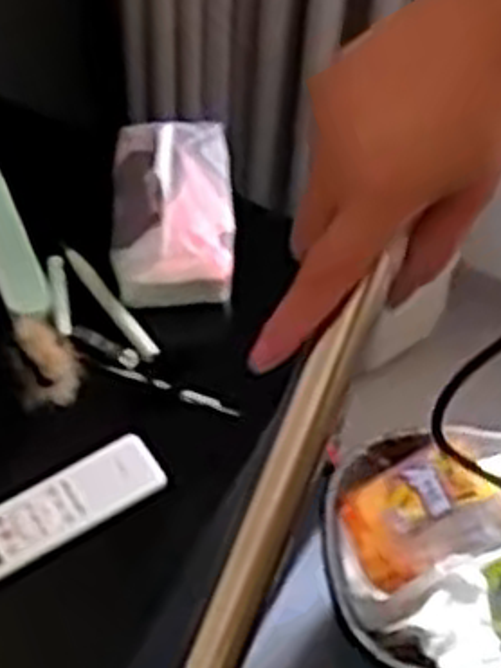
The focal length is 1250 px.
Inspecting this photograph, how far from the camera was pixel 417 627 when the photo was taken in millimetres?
1085

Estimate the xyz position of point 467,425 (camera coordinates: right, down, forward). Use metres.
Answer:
(0.193, 0.083, 1.142)

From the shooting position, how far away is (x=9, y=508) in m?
0.884

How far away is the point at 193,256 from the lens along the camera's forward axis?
980 millimetres

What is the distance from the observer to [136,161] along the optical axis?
3.315ft

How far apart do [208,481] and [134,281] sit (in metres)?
0.256

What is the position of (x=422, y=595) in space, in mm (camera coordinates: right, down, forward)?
(149, 228, 1101)

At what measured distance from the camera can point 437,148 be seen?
0.452 meters

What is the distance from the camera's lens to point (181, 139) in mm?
1001

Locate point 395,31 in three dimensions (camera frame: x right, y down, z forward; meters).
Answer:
(0.053, -0.111, 0.473)

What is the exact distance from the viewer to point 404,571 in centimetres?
110.8

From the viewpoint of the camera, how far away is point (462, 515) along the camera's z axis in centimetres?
111.4

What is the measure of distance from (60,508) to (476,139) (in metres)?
0.519

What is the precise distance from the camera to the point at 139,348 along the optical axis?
984 mm
